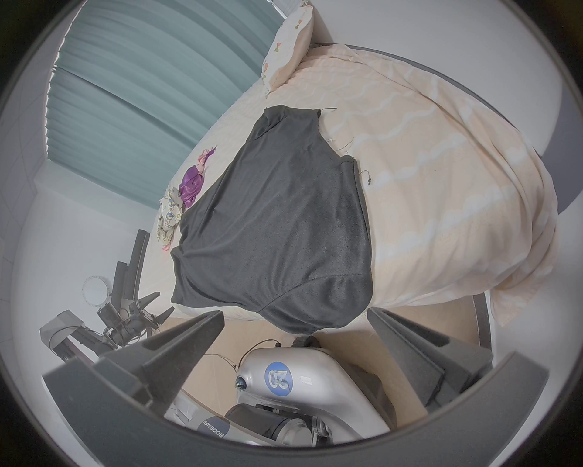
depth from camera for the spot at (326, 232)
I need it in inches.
7.4in
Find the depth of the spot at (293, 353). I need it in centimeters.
36.0cm
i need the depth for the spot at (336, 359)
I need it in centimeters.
32.0cm
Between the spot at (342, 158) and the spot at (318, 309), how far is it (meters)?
0.201m
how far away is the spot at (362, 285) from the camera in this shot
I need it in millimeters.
149mm
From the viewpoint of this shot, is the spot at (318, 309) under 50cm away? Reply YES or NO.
YES
